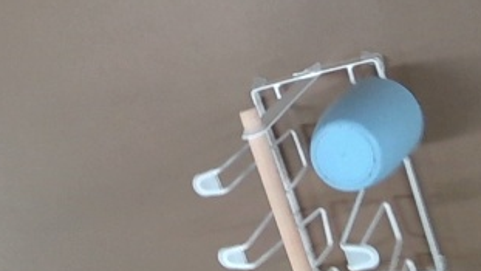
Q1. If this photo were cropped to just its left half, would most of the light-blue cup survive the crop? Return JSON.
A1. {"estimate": "no"}

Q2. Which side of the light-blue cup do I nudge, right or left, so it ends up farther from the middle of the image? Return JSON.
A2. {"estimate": "left"}

